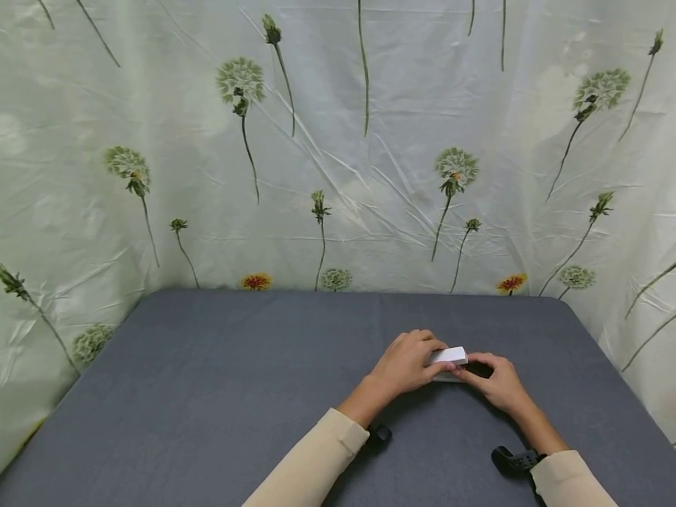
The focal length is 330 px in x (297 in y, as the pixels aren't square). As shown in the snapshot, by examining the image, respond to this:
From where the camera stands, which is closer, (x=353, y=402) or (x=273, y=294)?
(x=353, y=402)

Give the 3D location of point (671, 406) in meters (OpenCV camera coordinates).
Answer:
(0.570, 0.292, 0.501)

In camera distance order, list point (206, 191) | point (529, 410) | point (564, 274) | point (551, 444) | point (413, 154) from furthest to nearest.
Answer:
point (564, 274), point (206, 191), point (413, 154), point (529, 410), point (551, 444)

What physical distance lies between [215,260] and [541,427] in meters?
0.716

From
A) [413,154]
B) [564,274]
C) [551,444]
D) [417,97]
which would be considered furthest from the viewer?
[564,274]

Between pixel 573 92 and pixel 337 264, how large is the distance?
583 mm

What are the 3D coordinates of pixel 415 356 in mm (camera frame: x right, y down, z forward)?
(126, 184, 522)

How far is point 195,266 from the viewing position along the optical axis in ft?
2.616

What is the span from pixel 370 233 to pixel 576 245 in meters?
0.485

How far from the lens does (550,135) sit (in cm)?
57.8

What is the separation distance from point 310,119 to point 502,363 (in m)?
0.579

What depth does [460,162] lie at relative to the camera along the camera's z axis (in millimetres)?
598

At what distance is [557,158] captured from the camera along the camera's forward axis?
0.611 metres

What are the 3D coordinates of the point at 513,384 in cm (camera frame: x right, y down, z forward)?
(29.0, 24.0, 51.5)

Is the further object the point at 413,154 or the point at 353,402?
the point at 413,154

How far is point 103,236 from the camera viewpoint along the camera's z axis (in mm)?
679

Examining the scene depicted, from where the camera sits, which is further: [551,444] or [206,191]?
[206,191]

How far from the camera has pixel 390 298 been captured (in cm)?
75.2

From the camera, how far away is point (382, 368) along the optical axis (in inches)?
20.10

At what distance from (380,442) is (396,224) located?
1.450ft

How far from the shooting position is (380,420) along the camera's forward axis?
530mm

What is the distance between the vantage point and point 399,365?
50.9cm

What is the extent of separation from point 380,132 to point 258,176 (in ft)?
0.825
